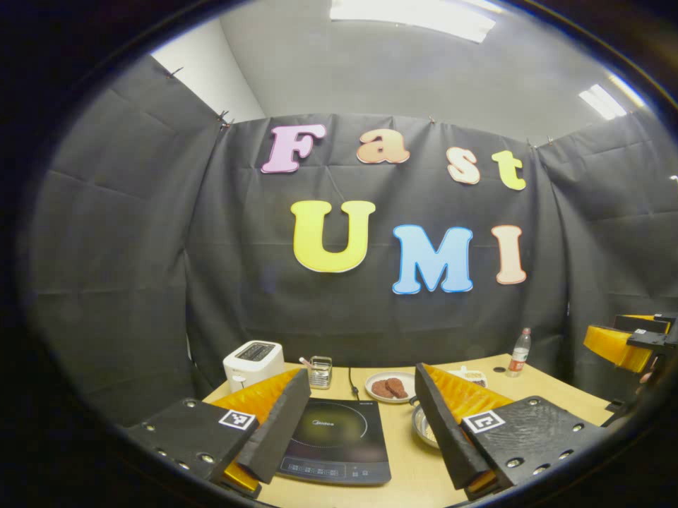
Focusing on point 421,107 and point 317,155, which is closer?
point 317,155

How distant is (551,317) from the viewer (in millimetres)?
801

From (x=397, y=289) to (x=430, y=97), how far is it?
216.6 cm

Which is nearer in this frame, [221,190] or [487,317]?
[487,317]

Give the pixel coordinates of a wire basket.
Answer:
[319,372]

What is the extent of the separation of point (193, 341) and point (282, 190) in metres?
0.971

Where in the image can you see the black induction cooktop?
(337,438)

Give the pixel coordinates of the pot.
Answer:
[424,427]

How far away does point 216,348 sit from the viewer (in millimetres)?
894

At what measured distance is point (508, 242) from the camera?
0.876 m

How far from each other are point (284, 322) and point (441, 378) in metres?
0.905

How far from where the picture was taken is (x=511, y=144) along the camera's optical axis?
3.010 feet

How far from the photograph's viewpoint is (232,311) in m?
0.928

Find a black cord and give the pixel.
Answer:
(353, 386)

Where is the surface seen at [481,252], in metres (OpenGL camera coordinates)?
(0.652, 0.008, -0.889)

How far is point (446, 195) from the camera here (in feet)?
3.037

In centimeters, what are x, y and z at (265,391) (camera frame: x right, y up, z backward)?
(-4.9, -9.7, -11.1)

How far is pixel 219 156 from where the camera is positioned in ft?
3.313

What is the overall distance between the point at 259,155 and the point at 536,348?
1.953 m

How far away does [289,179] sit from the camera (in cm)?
98.5

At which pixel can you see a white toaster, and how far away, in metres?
(255, 361), 0.559 metres

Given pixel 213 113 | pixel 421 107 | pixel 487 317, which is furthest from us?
pixel 421 107
